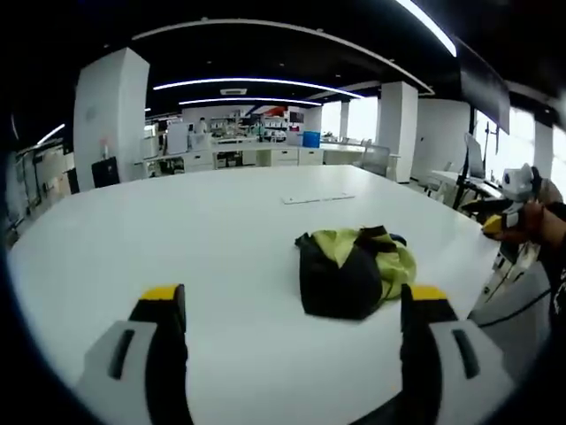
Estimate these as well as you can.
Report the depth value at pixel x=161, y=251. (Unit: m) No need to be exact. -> About 0.34 metres.
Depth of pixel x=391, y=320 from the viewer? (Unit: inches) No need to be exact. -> About 8 inches.
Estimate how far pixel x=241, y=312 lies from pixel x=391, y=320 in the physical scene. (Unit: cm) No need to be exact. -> About 23 centimetres.
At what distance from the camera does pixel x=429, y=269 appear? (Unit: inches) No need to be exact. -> About 12 inches.
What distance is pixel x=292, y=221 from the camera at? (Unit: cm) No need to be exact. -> About 51 centimetres.
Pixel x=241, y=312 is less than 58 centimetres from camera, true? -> Yes.
